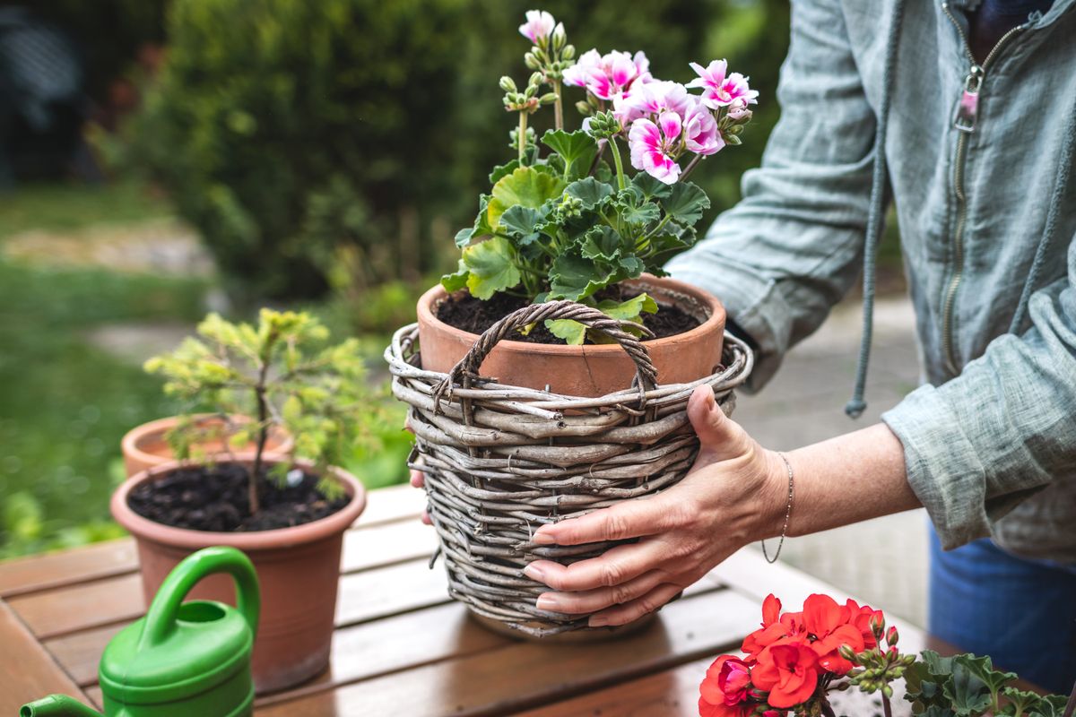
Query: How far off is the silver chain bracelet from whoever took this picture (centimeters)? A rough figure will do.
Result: 107
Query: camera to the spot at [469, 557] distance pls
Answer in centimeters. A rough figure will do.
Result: 104
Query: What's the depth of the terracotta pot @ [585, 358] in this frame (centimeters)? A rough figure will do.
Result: 98
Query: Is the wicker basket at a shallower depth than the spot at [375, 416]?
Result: yes
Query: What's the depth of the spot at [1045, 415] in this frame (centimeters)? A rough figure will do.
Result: 103
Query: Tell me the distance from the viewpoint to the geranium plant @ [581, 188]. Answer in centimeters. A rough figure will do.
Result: 100
